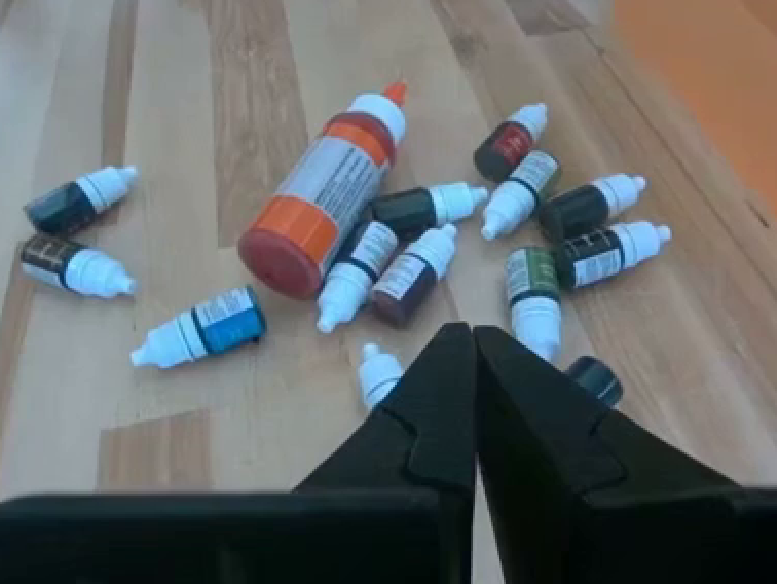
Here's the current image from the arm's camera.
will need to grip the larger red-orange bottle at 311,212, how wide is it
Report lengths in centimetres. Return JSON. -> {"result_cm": 3.2}
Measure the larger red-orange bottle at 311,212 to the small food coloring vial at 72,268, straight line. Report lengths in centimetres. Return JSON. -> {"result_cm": 9.6}
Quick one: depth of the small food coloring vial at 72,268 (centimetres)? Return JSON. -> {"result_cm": 25.8}
